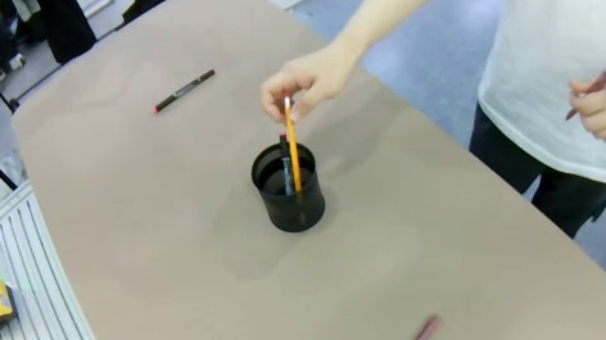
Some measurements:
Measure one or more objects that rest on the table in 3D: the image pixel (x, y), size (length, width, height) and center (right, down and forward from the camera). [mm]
1. black pen cup: [293, 211]; [93, 81, 94]; [-17, 28, 621] mm

